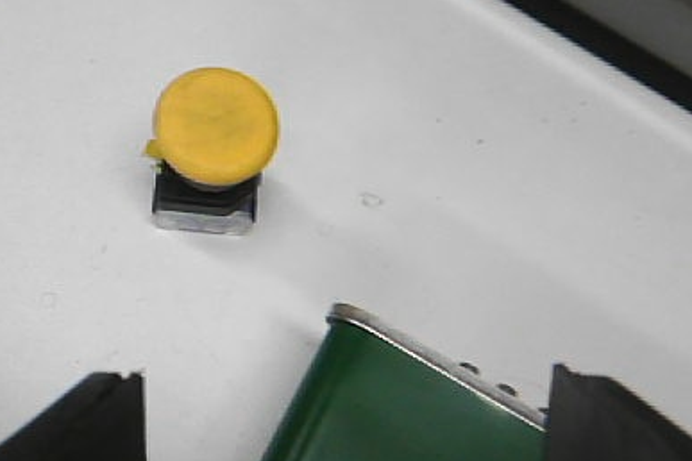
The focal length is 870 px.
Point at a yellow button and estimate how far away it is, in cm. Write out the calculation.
Position in the image: (217, 120)
Edges: (156, 106), (276, 146)
Size in the image = √((276 − 156)² + (146 − 106)²) = 126 px
Actual size ≈ 3.8 cm
Depth = focal length × actual size ÷ size in the image = 870 × 3.8 ÷ 126 = 26.2 cm
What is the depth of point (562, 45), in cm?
39.3
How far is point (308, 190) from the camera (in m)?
0.345
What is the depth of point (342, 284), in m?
0.337
